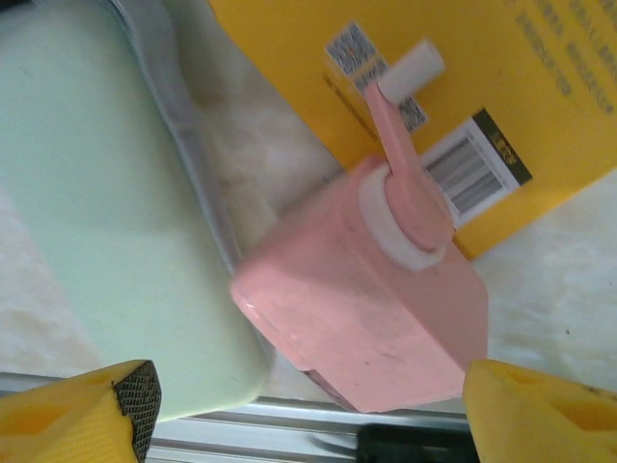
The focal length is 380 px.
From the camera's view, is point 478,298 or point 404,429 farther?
point 404,429

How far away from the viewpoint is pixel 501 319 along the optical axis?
182mm

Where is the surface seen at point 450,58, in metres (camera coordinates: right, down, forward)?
(0.049, -0.060, 0.130)

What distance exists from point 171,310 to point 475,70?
14.4 cm

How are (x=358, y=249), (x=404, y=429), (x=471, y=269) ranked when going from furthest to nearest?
(x=404, y=429), (x=471, y=269), (x=358, y=249)

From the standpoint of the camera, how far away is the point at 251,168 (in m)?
0.168

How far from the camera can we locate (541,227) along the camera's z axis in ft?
0.533

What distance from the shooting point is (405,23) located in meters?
0.128

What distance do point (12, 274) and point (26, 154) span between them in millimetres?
115

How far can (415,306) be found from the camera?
112 mm

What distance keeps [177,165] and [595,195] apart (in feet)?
0.549

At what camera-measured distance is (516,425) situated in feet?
0.231

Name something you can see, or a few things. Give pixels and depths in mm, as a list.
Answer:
- pencil case [106, 212]: 133 mm
- yellow-orange book [482, 68]: 130 mm
- metal rail [251, 424]: 229 mm

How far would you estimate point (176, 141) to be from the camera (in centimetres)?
13.5

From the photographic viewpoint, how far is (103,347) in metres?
0.162

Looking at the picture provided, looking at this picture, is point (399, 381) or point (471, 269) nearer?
point (399, 381)

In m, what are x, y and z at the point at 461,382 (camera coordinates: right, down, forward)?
(0.048, 0.048, 0.119)

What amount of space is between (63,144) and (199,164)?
4.5 cm
